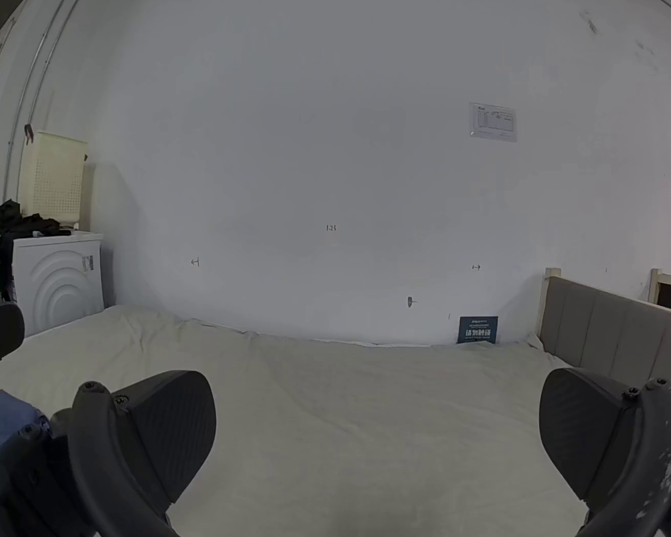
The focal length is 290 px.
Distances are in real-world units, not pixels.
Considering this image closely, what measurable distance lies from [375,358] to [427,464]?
0.540 m

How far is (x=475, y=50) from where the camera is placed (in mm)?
974

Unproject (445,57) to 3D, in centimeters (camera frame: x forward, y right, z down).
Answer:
(100.4, 46.6, -94.6)

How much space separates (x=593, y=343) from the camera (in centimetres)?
65.1

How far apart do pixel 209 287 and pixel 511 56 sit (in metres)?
1.813

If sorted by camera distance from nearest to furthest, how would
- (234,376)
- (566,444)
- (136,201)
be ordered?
(566,444) → (234,376) → (136,201)

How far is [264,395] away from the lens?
2.473ft

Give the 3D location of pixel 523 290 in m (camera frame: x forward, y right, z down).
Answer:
(1.101, 0.814, 0.117)

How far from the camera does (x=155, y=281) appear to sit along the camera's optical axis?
53.17 inches

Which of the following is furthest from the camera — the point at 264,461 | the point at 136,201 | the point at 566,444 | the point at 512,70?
the point at 136,201

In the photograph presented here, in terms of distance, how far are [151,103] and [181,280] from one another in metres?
0.970

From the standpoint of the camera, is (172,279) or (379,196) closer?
(379,196)

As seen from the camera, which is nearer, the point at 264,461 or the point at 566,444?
the point at 566,444

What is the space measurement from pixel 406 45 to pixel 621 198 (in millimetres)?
1338

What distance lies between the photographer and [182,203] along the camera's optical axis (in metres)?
1.270

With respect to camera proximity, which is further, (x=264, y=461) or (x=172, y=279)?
(x=172, y=279)

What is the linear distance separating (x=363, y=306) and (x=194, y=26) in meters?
1.753

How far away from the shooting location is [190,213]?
126.9 cm

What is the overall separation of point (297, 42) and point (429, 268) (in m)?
1.203

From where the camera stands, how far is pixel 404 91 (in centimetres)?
105.8

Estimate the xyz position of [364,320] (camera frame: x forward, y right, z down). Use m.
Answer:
(1.212, 0.118, 0.221)

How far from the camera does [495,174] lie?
3.463 feet

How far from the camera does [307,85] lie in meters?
1.108
